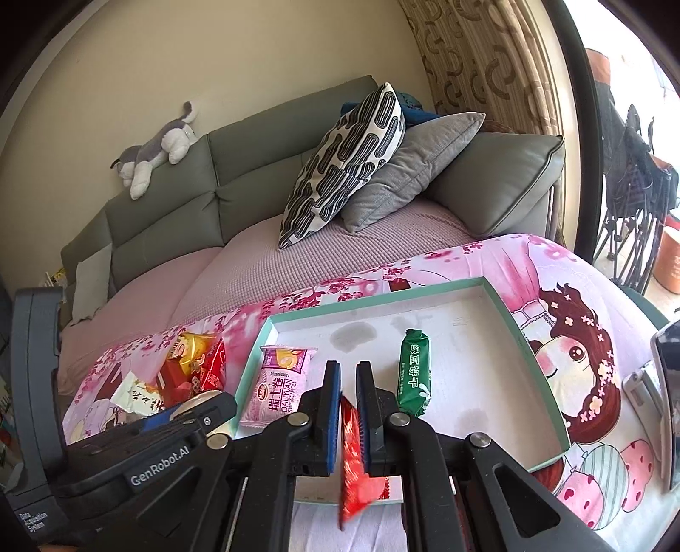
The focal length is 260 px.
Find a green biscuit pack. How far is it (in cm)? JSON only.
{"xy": [413, 374], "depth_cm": 20.0}
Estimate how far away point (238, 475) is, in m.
0.060
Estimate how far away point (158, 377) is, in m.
0.276
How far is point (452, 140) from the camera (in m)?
0.446
